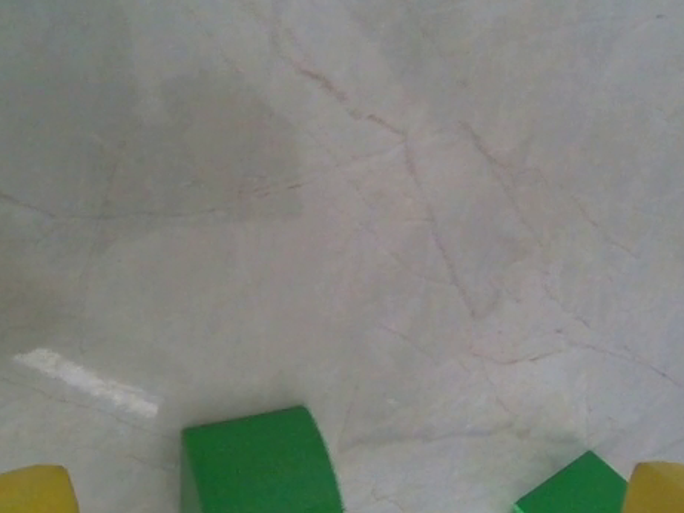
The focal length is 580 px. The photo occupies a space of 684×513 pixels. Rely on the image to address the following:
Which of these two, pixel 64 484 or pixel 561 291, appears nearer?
pixel 64 484

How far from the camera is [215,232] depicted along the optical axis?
4.56 inches

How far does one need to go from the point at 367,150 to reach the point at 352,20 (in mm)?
26

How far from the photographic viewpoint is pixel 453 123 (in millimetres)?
131

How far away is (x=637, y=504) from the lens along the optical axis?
0.09 m

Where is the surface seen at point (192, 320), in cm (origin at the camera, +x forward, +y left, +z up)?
(12.2, 3.1, -1.4)

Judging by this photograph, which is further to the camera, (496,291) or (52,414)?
(496,291)

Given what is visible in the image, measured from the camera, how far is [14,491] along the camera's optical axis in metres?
0.08

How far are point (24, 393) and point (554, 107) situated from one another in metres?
0.13

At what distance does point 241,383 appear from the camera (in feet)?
0.44

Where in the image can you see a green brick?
(261,512)

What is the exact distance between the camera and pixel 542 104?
139mm

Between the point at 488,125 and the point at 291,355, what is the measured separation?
7.1cm

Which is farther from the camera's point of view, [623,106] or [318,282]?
[623,106]

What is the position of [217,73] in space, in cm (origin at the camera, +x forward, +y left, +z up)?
(10.4, 2.2, 3.2)

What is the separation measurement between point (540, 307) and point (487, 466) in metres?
0.06

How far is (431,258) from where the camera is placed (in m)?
0.14

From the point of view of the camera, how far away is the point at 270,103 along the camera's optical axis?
11.0cm
